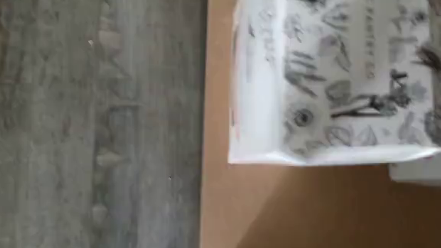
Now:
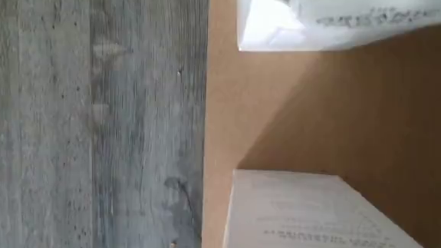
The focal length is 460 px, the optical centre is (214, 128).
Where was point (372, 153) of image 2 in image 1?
[335, 246]
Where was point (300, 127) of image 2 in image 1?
[278, 226]
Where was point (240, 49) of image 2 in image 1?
[229, 162]
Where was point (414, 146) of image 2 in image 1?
[367, 240]
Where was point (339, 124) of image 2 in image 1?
[308, 222]
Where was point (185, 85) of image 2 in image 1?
[175, 189]
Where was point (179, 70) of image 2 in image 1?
[170, 176]
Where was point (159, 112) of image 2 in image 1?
[151, 213]
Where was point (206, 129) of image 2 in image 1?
[202, 228]
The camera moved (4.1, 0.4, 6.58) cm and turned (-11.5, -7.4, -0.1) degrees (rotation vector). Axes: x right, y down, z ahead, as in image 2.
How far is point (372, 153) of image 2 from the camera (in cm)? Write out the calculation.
In image 1: (335, 246)
Lens distortion: small
Corrected for the turn = (335, 246) rotated by (11.5, 7.4, 0.1) degrees = (396, 154)
Shift in x = 396 - 372 = 24 px
Pixels from centre = 396 - 214 = 182 px
Depth = (focal length * move right - pixels from centre * move ahead) / shift = (460 * 4.1 - 182 * 6.58) / 24 = (1886 - 1197.56) / 24 = 688.44 / 24 = 28.7 cm
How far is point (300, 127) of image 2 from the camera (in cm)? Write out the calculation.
In image 1: (278, 226)
Lens distortion: small
Corrected for the turn = (278, 226) rotated by (11.5, 7.4, 0.1) degrees = (338, 134)
Shift in x = 338 - 300 = 38 px
Pixels from centre = 338 - 214 = 124 px
Depth = (focal length * move right - pixels from centre * move ahead) / shift = (460 * 4.1 - 124 * 6.58) / 38 = (1886 - 815.92) / 38 = 1070.08 / 38 = 28.2 cm
